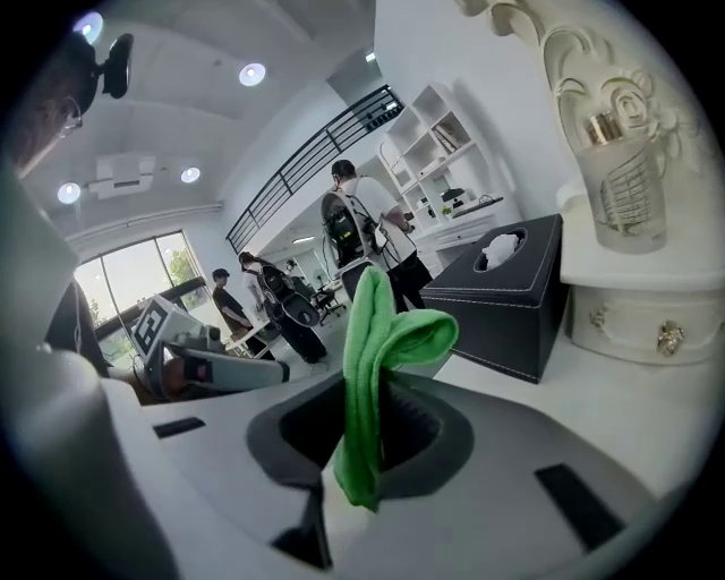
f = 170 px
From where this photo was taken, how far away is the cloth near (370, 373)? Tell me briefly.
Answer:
That's 8.9 cm.
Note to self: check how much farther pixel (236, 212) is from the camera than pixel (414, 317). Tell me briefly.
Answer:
My estimate is 407.2 cm.
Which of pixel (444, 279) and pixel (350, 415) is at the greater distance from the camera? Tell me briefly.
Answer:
My answer is pixel (444, 279).
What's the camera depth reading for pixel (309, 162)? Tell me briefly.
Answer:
It's roughly 323.0 cm from the lens.
